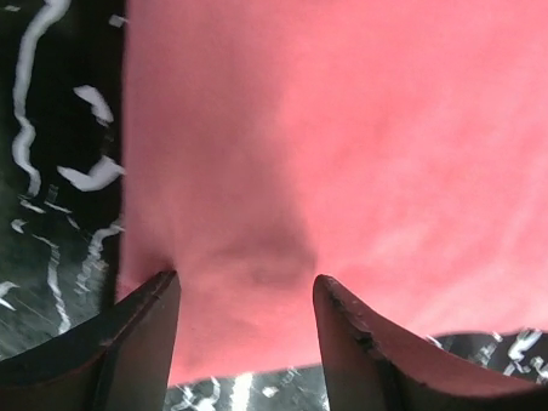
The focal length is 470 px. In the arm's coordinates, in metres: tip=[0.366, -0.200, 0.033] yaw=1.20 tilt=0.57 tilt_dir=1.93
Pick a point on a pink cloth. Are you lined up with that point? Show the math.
Pink cloth: at (390, 113)
Spot straight below the gripper: (235, 276)
Gap right in the image ≈ 0.046 m
Gap up in the image ≈ 0.052 m
Image right, in the arm's axes = (cos(yaw), sin(yaw)) = (cos(1.20), sin(1.20)) = (0.362, 0.932)
Image up, in the arm's axes = (-sin(yaw), cos(yaw)) = (-0.932, 0.362)
Move = gap right × image right + gap up × image up = 0.046 × (0.362, 0.932) + 0.052 × (-0.932, 0.362) = (-0.032, 0.062) m
New position = tip + move = (0.366, -0.200) + (-0.032, 0.062) = (0.334, -0.138) m
Length of the move = √((-0.032)² + 0.062²) = 0.070 m
Lined up (within 0.02 m)? 0.070 ≥ 0.02, so no
